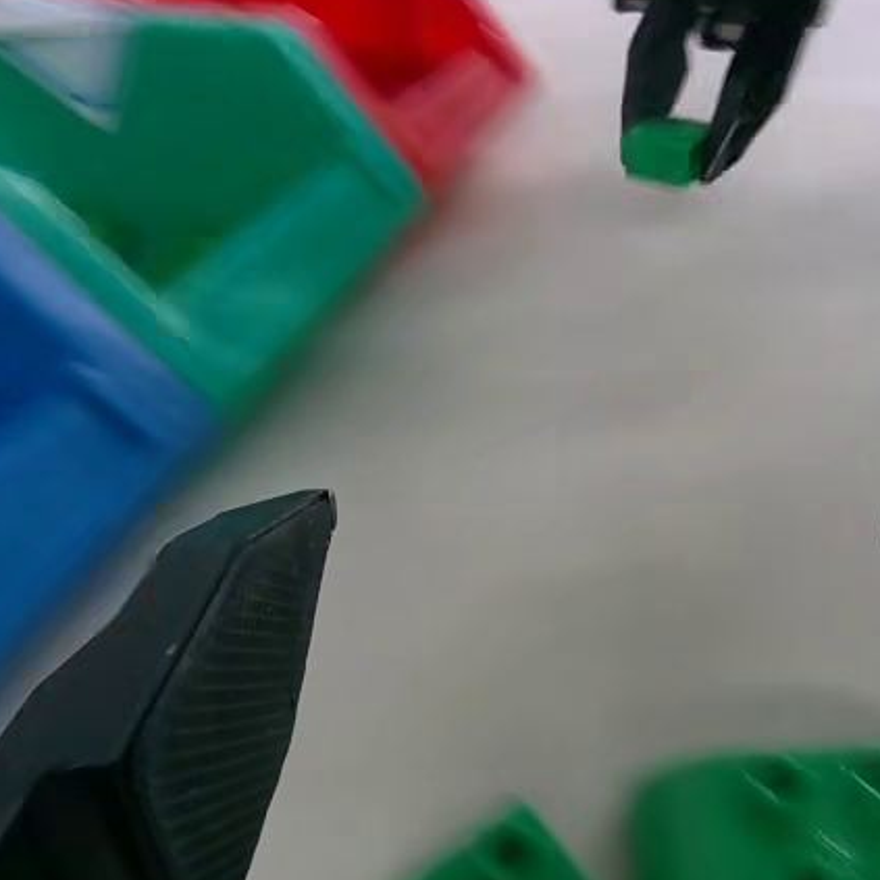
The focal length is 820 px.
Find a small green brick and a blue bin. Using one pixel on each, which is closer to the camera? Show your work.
Small green brick: at (664, 148), depth ≈ 29.8 cm
Blue bin: at (40, 429), depth ≈ 16.9 cm
Compare the depths: 16.9 < 29.8
Answer: blue bin
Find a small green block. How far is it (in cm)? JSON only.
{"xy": [839, 860], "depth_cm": 12.6}
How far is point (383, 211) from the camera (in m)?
0.26
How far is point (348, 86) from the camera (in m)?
0.25
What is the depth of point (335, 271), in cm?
23.8
